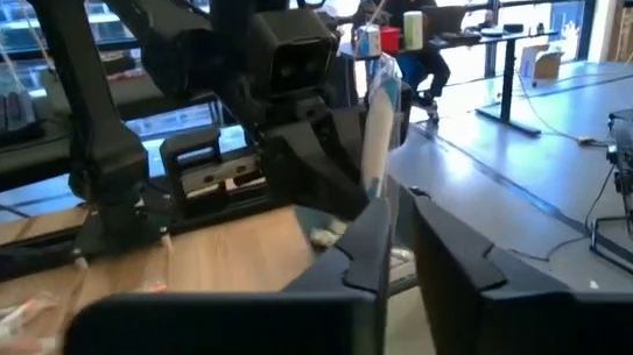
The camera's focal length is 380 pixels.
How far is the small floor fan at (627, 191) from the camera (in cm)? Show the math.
Physical span ≈ 66.2 cm
Endpoints: (625, 271), (629, 122)
Span in pixels = √((629 - 625)² + (271 - 122)²) = 149 px
Depth = focal length · physical span / span in pixels = 380 · 66.2 / 149 = 168.8 cm
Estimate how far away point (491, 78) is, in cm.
425.0
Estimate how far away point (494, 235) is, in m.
1.874
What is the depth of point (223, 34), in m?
0.289
